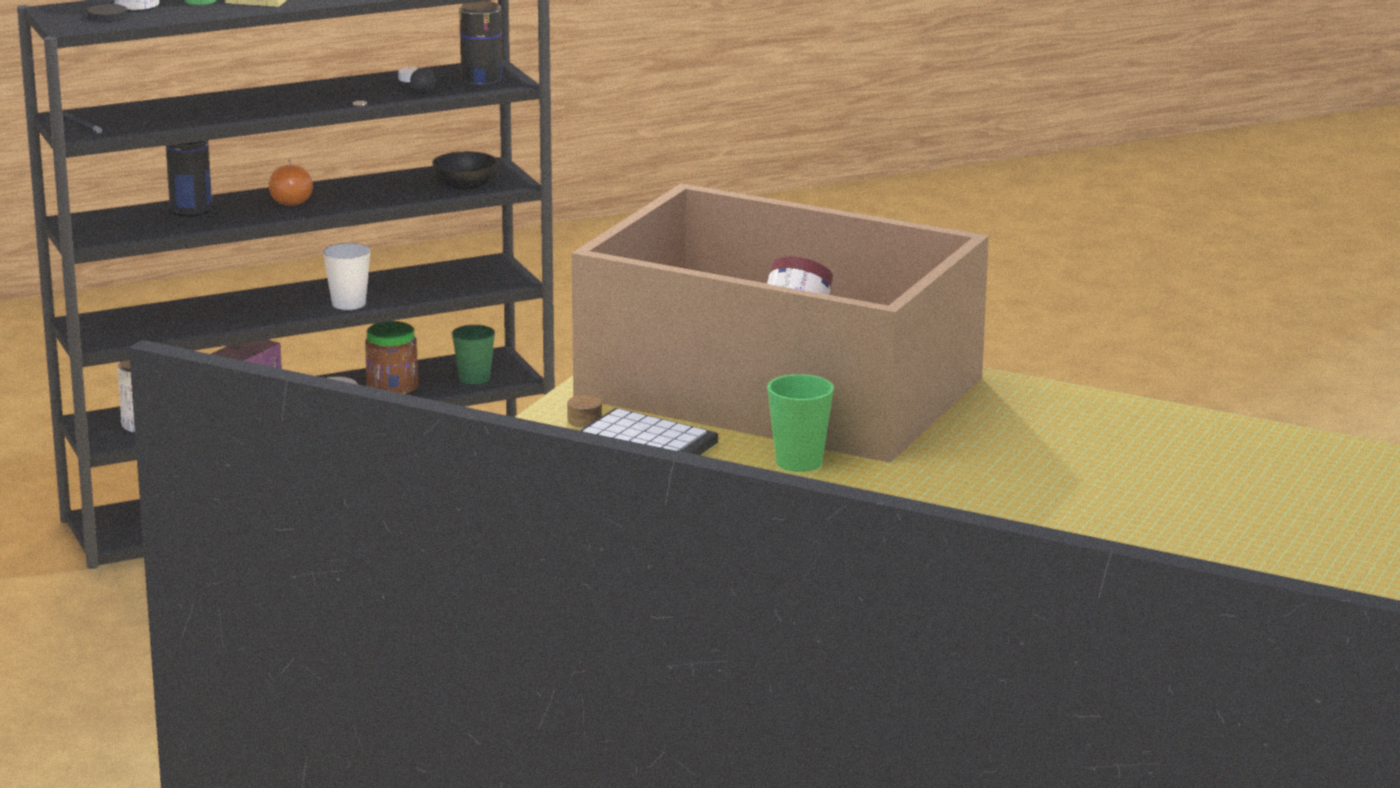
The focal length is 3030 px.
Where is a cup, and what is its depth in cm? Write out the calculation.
Pixel: (799, 420)
Edge pixels: (771, 423), (827, 423)
Size in pixels = 827 - 771 = 56 px
Actual size ~ 5.8 cm
Depth = focal length * actual size / size in pixels = 3030 * 5.8 / 56 = 313.8 cm
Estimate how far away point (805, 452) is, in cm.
315.1
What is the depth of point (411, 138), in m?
6.029
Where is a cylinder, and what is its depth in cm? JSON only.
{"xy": [583, 410], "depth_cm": 325.7}
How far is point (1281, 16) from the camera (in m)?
6.786
